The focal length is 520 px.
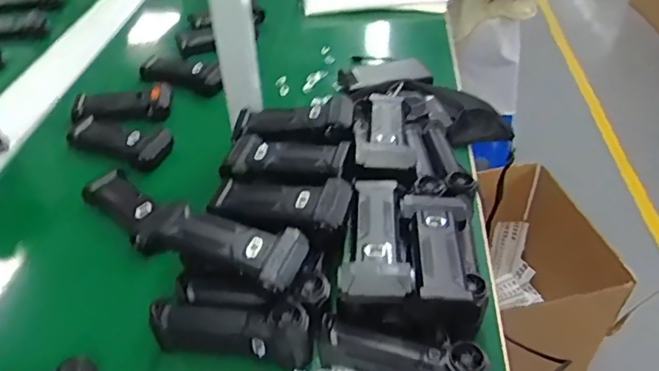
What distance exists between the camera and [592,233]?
3.743 feet

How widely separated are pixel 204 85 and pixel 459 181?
0.540m

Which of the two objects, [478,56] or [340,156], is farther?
[478,56]

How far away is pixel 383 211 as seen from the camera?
1.847 ft

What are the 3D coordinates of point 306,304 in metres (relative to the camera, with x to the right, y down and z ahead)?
(-0.023, 0.116, 0.512)

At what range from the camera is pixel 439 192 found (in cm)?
62.9

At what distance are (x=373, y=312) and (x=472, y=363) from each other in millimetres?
102

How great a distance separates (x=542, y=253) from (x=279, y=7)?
33.27 inches

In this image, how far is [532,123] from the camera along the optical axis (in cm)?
173.0

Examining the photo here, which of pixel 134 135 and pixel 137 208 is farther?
pixel 134 135

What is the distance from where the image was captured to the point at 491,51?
1.534 m

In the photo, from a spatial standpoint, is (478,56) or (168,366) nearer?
(168,366)

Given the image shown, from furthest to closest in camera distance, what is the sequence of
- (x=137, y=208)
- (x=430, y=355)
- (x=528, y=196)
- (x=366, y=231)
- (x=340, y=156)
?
(x=528, y=196) > (x=137, y=208) > (x=340, y=156) > (x=366, y=231) > (x=430, y=355)

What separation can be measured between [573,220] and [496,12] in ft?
2.123

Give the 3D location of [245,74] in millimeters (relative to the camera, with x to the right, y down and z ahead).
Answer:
(-114, -151, 712)

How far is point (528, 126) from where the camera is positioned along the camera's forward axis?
1.744 m

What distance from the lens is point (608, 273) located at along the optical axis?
1.167 metres

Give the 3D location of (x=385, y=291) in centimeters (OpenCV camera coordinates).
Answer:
(5.1, 9.7, 47.9)

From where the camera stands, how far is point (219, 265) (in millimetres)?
522

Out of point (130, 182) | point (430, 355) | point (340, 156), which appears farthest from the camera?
point (130, 182)

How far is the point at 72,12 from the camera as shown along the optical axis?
1427mm

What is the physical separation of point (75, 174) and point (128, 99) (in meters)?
0.159

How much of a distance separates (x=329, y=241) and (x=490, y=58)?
1.171m
